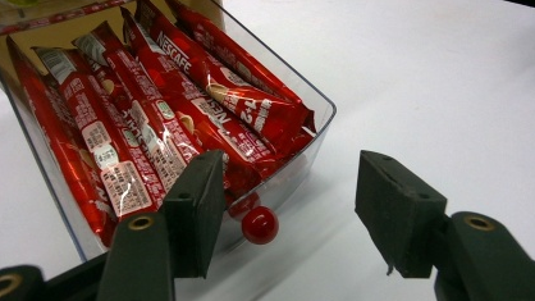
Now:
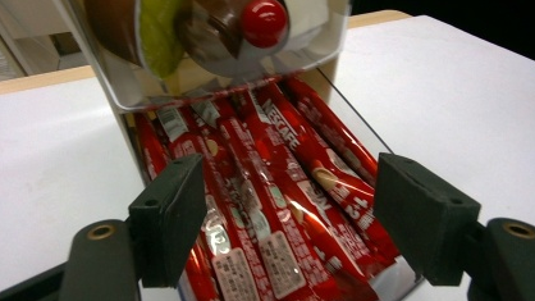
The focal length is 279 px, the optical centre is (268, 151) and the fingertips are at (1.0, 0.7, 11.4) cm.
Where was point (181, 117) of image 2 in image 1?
[68, 59]
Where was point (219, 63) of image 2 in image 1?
out of view
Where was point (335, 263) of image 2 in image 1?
[223, 157]
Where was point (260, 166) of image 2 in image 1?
[147, 86]
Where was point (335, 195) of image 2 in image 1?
[229, 104]
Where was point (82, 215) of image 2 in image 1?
out of view
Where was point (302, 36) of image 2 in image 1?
out of view
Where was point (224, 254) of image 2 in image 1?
[111, 166]
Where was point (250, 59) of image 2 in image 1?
out of view
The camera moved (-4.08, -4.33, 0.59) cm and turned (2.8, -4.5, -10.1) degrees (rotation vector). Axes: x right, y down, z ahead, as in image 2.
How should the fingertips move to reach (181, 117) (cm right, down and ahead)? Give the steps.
Match in image 1: (68, 59)
Lens distortion: small
Without the rotation = (68, 59) rotated by (-2.8, 4.5, 10.1) degrees = (119, 48)
Disparity in y = 48 - 117 = -69 px
Pixels from centre = 48 - 151 = -103 px
Depth = (focal length * move down - pixels from centre * move ahead) / disparity = (279 * (-4.33) - (-103) * 0.59) / (-69) = (-1208.07 - (-60.77)) / (-69) = -1147.3 / (-69) = 16.6 cm
Right of the camera = (x - centre x) * depth / focal length = (181 - 268) * 16.6 / 279 = -5.2 cm
Down from the camera = (y - centre y) * depth / focal length = (117 - 151) * 16.6 / 279 = -2.0 cm
From the fingertips = (right, down, depth) - fingertips = (-5.2, -2.0, 16.6) - (1.0, 0.7, 11.4) = (-6.2, -2.7, 5.2) cm
Between the fingers? no
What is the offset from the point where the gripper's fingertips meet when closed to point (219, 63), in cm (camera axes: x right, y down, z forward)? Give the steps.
Match in image 1: out of view, so can't triangulate
Estimated depth ~ 12.3 cm
Right of the camera = (x - centre x) * depth / focal length = (219 - 268) * 12.3 / 279 = -2.2 cm
Down from the camera = (y - centre y) * depth / focal length = (63 - 151) * 12.3 / 279 = -3.9 cm
From the fingertips = (right, down, depth) - fingertips = (-2.2, -3.9, 12.3) - (1.0, 0.7, 11.4) = (-3.2, -4.6, 0.9) cm
Between the fingers? no
